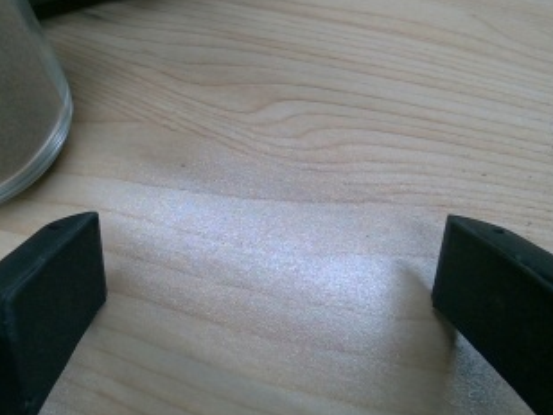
**From where this photo was taken, how far away is the surface at (54, 157)?**
5.9 cm.

**From where this photo was taken, how far away is the surface at (126, 146)?**
6.5 cm.

**From where this photo was taken, how far away is the surface at (117, 297)?**
5.4 cm.

**From where this photo was taken, how far away is the surface at (528, 90)?**
8.1 cm.

**From where this photo was taken, how far away is the surface at (521, 83)?**
8.2 cm.

**From where this photo was taken, how far away is the surface at (83, 151)?**
6.4 cm.

**From the camera, how far is the surface at (92, 67)?**
7.3 cm.

